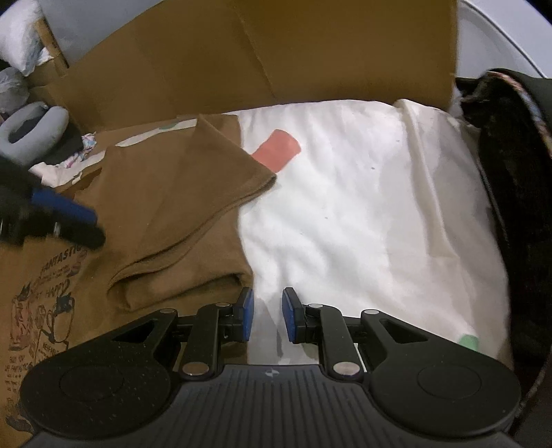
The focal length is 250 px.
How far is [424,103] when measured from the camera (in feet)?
0.78

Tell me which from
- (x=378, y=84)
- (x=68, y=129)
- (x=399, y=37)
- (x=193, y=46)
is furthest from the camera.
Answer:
(x=68, y=129)

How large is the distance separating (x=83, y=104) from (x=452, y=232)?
78.4 centimetres

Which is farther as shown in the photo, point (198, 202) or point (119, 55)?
point (119, 55)

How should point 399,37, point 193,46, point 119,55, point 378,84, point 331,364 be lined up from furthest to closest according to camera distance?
point 119,55
point 193,46
point 378,84
point 399,37
point 331,364

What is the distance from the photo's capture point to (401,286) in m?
0.14

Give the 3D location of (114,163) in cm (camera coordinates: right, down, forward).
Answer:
(-24.1, -10.9, 32.4)

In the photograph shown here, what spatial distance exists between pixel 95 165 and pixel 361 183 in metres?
0.41

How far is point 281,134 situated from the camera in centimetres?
25.8

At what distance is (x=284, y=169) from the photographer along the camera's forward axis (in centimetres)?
22.6

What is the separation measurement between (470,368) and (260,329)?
123 millimetres

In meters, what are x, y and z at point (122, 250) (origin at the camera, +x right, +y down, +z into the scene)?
(-0.144, 0.014, 0.216)

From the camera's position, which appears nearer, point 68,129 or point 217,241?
point 217,241

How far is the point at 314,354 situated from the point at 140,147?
1.151 ft

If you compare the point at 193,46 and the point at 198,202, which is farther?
the point at 193,46

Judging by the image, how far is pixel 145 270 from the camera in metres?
0.19

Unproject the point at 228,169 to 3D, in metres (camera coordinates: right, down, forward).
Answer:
(-0.045, -0.064, 0.242)

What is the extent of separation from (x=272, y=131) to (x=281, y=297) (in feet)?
0.61

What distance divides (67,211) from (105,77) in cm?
47.9

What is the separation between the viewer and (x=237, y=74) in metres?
0.31

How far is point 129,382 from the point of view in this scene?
0.05m

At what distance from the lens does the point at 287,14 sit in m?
0.20

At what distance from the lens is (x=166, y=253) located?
0.20 meters
